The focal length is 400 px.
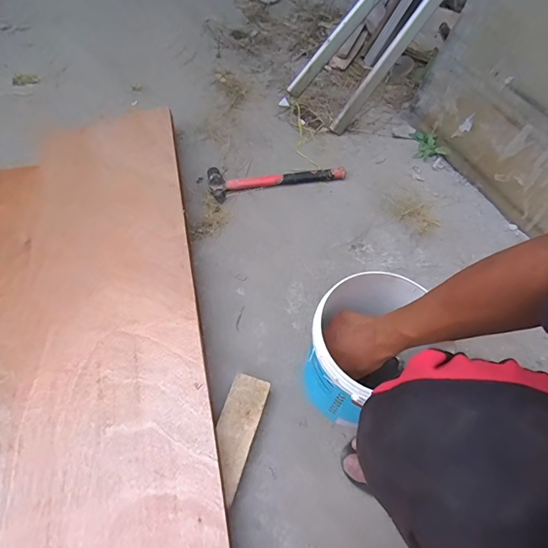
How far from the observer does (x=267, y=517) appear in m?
0.537

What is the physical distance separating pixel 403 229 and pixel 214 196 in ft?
1.302

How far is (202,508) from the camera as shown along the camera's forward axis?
0.485 meters

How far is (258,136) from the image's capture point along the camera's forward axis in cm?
95.3

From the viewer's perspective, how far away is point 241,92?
1025mm

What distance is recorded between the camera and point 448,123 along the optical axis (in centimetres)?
92.0

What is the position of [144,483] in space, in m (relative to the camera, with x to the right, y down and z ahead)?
(-0.165, 0.268, 0.507)

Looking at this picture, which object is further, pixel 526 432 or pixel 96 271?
pixel 96 271

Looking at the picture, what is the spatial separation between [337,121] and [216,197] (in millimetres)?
357

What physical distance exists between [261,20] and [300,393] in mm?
1133

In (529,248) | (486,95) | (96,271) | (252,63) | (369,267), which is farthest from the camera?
(252,63)

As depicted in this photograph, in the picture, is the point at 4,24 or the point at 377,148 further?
the point at 4,24

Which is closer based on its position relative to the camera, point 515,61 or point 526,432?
point 526,432

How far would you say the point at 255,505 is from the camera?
1.782ft

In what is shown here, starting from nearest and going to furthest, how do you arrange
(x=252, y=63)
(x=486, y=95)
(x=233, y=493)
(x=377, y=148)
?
(x=233, y=493) < (x=486, y=95) < (x=377, y=148) < (x=252, y=63)

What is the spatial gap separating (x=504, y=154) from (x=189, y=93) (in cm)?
75.4

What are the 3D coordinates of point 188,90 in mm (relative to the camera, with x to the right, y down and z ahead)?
(-221, -473, 1023)

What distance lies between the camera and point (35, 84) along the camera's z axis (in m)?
0.949

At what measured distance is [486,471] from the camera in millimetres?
191

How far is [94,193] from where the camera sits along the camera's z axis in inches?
30.44

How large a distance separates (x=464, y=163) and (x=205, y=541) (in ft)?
2.907

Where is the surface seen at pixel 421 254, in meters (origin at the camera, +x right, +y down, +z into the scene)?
(0.292, -0.039, 0.784)

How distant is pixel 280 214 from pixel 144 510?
1.861ft
